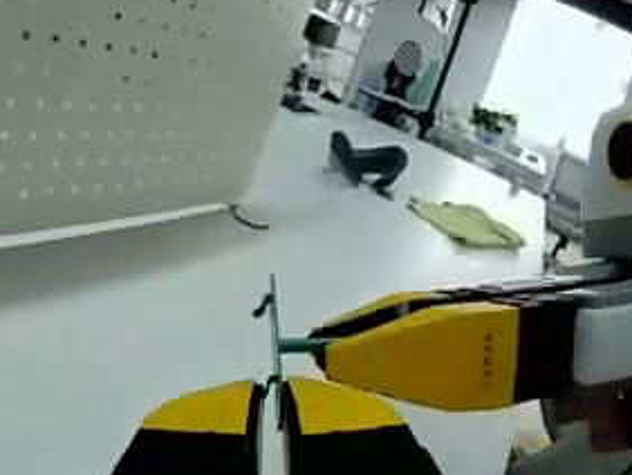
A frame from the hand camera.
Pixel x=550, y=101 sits 484.4 centimetres from the camera.
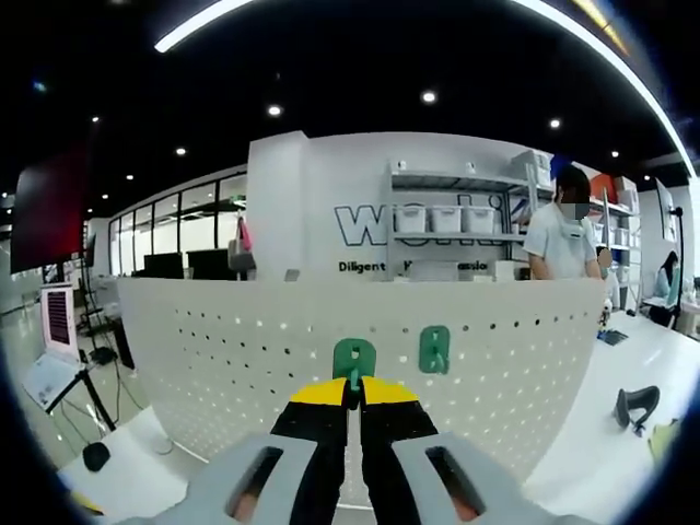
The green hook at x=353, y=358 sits 12.6 centimetres from the camera.
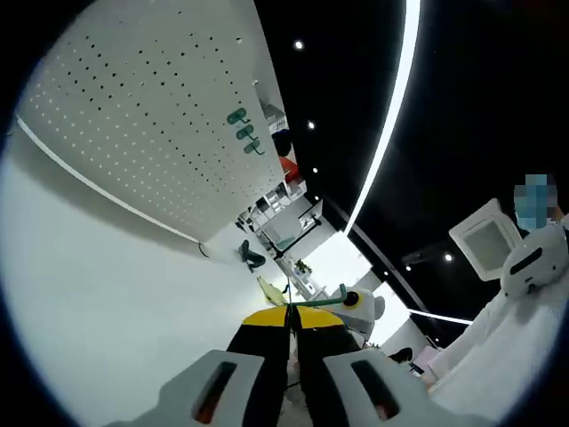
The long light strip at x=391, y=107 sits 146.8 centimetres from the camera.
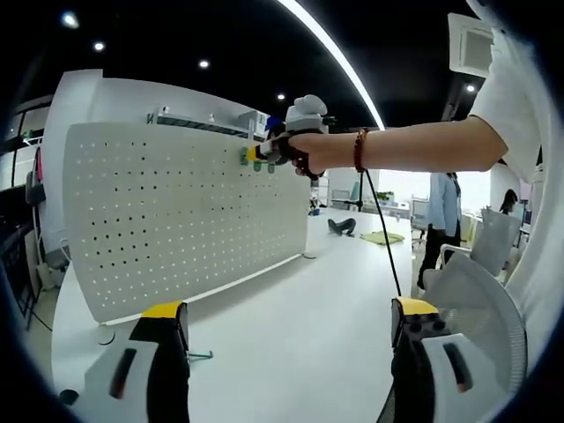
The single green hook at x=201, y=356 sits 21.2 centimetres from the camera.
